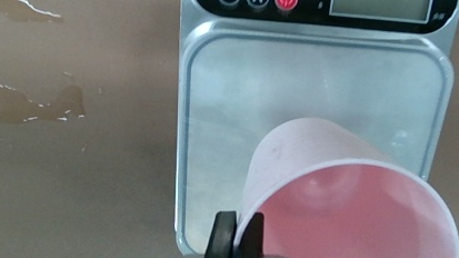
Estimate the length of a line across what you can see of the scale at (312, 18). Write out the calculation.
Actual size ≈ 14.2 cm
Opposite edges: (179, 81), (450, 89)
Size in the image = √((450 - 179)² + (89 - 81)²) = 271 px
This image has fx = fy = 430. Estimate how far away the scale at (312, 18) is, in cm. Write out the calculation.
Distance from the camera = focal length · actual size / size in the image = 430 · 14.2 / 271 = 22.5 cm
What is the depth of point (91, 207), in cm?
27.9
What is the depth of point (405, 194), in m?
0.182
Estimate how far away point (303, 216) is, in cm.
23.0
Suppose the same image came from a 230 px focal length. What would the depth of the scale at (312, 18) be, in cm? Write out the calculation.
Distance from the camera = focal length · actual size / size in the image = 230 · 14.2 / 271 = 12.1 cm
